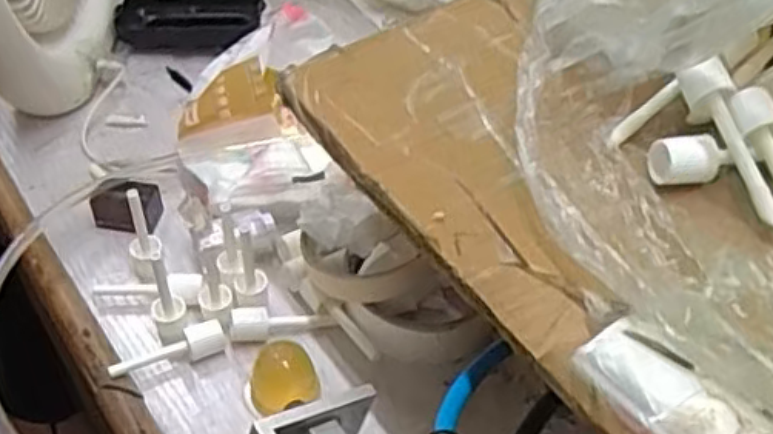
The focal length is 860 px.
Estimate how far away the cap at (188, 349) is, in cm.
47.4
